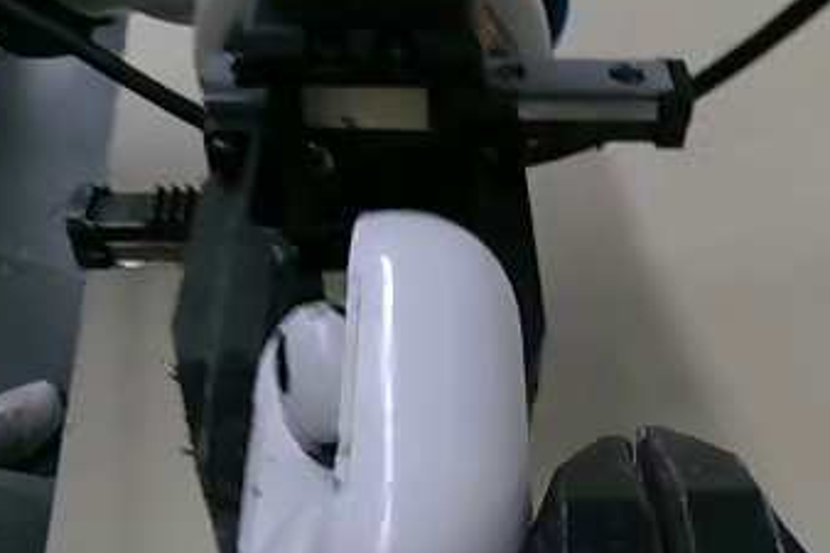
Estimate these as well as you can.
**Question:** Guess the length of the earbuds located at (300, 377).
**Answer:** ~14 mm

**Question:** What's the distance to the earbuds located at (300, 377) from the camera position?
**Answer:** ~87 mm

